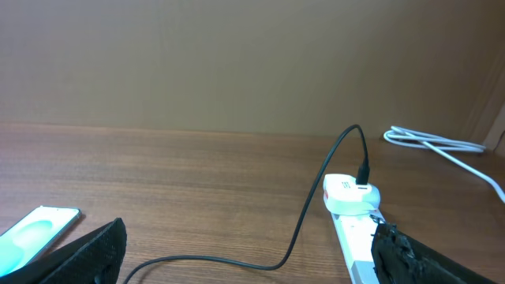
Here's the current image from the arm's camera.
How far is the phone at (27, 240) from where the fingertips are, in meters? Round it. 0.36 meters, roughly.
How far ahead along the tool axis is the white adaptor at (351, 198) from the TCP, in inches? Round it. That'd be 8 inches.
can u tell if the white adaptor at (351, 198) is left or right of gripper Looks like right.
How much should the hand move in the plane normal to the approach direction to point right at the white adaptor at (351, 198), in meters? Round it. You'd move 0.13 meters right and 0.13 meters down.
